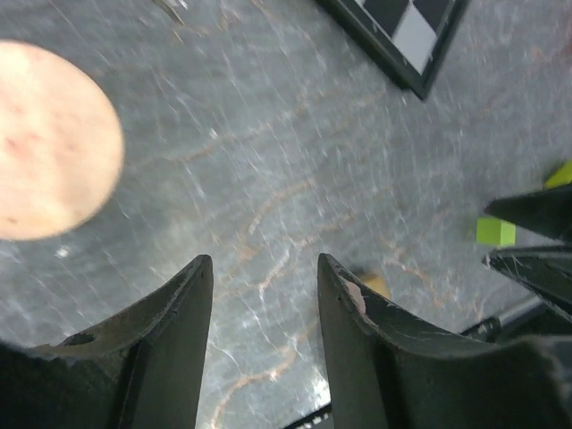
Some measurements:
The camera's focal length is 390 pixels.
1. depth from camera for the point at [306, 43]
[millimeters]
262 mm
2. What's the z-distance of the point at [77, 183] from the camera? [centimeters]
18.3 cm
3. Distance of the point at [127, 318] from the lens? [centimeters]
8.5 cm
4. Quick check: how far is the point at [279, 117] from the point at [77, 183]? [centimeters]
13.1 cm
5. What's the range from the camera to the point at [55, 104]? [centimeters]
17.5 cm
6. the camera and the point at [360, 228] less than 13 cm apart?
no
